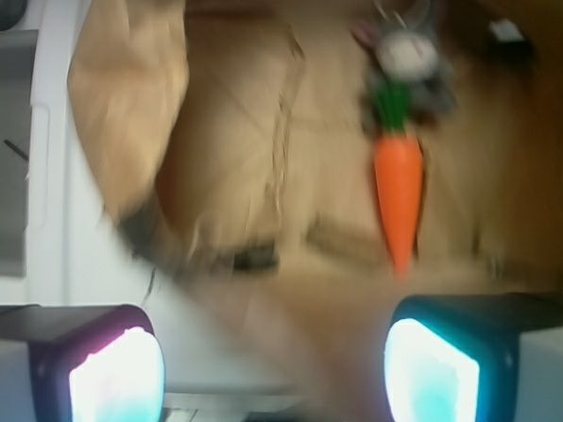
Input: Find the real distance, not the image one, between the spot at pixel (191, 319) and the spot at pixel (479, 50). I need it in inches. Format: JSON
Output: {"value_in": 10.7}
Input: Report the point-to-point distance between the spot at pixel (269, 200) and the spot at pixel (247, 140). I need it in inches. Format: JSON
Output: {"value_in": 1.6}
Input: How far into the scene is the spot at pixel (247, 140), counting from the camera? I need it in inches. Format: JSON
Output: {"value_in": 7.9}
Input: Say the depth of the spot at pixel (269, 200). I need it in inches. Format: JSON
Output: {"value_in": 8.0}
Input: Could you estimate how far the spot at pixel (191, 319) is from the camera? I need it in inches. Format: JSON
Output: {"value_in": 8.5}
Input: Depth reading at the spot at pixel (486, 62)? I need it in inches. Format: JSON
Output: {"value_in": 8.2}
